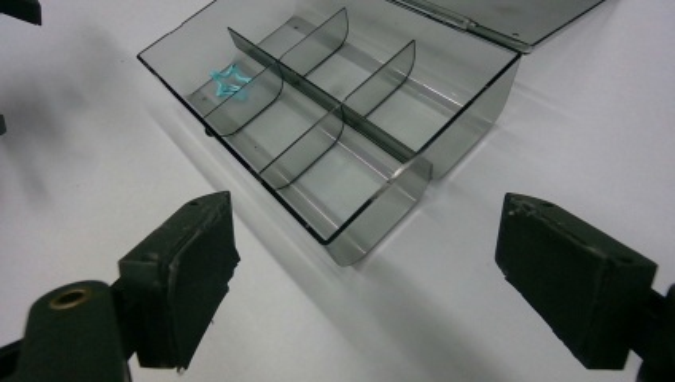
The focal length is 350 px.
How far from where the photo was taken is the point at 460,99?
200 millimetres

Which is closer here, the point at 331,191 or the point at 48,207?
the point at 331,191

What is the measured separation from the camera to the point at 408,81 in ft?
0.704

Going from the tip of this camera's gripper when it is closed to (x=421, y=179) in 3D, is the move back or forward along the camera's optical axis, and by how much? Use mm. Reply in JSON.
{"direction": "forward", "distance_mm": 43}

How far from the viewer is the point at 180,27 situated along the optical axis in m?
0.219

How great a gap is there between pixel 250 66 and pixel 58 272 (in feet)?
0.587

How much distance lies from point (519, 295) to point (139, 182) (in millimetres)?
226

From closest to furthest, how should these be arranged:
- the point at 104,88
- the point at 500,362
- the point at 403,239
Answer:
1. the point at 500,362
2. the point at 403,239
3. the point at 104,88

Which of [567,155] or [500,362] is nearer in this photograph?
[500,362]

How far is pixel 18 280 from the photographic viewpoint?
0.206 m

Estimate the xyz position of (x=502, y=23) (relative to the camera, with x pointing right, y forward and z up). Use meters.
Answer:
(0.088, 0.183, 0.089)

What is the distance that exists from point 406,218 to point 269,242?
0.237ft

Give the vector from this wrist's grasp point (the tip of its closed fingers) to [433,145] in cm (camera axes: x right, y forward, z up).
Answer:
(3.1, 2.8, 2.5)

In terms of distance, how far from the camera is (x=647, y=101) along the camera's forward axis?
0.178m

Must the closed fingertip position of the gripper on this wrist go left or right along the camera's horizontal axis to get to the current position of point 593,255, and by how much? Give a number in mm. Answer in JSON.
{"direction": "right", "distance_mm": 38}

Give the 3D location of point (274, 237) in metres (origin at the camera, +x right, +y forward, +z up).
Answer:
(-0.033, 0.184, -0.025)

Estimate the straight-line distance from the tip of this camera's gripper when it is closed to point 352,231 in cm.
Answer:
2.6

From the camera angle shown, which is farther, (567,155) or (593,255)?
(567,155)

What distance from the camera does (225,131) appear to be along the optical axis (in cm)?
22.3

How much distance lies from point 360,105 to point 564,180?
0.111 meters

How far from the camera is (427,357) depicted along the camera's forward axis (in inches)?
5.61

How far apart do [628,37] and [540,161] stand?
0.103m

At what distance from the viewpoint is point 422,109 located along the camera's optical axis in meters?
0.203

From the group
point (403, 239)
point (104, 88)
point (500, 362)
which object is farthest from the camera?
point (104, 88)

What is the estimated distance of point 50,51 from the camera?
32.8cm

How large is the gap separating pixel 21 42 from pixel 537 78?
0.466m

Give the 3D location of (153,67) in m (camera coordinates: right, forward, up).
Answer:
(-0.118, 0.221, 0.079)
